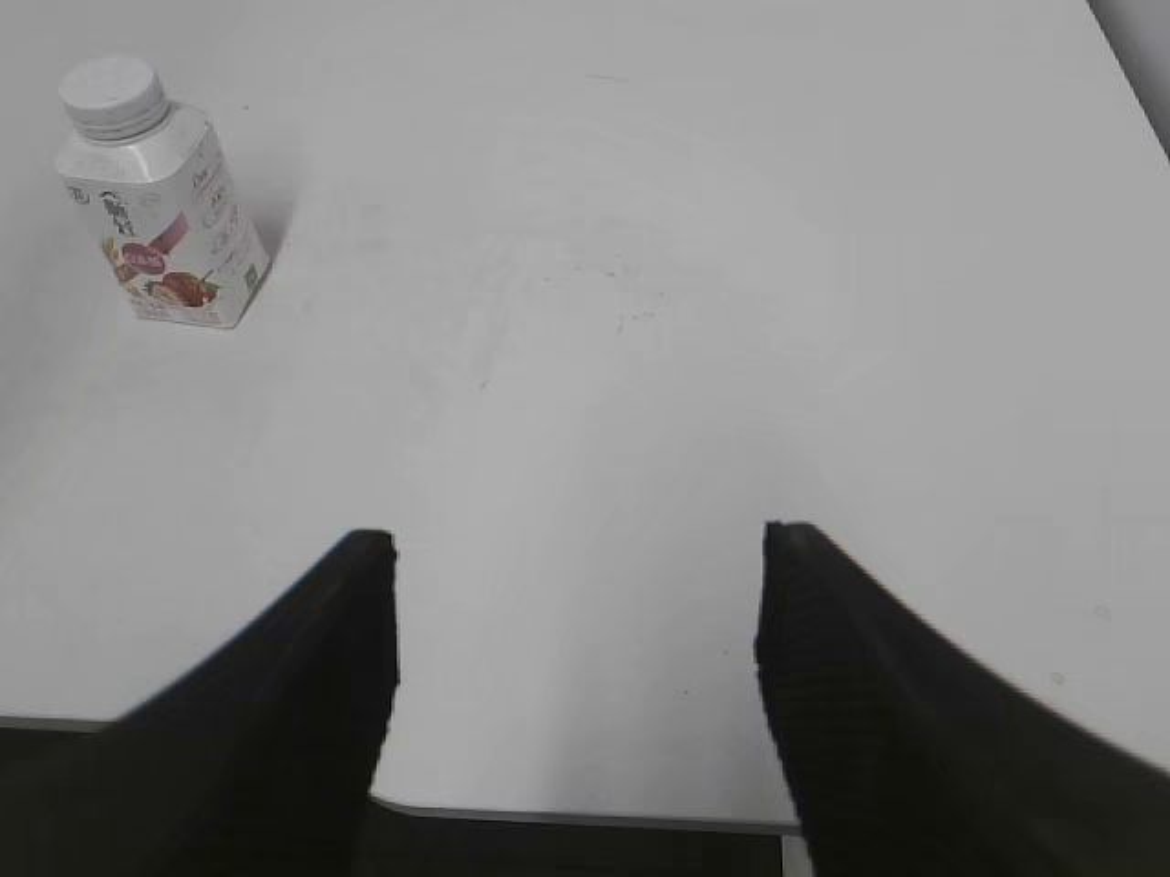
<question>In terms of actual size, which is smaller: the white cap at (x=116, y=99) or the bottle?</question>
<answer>The white cap</answer>
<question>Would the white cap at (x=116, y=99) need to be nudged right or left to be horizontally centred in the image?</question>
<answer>Right</answer>
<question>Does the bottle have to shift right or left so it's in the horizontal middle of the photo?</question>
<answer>Right</answer>
